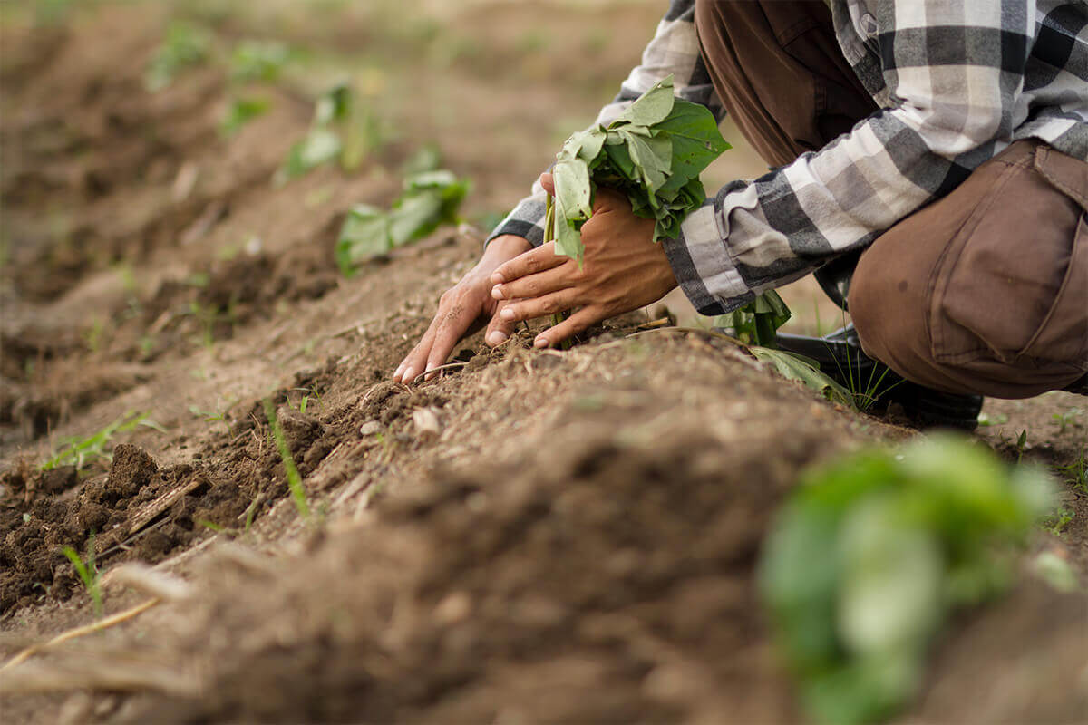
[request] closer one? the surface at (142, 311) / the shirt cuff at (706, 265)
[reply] shirt cuff at (706, 265)
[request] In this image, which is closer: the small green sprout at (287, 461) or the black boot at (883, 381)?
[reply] small green sprout
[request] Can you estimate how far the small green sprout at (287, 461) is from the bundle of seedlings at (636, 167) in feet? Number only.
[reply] 1.4
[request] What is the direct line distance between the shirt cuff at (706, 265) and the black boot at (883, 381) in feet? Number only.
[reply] 1.1
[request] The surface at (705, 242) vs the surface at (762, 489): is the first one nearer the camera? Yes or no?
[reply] No.
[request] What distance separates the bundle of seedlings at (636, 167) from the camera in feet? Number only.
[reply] 4.2
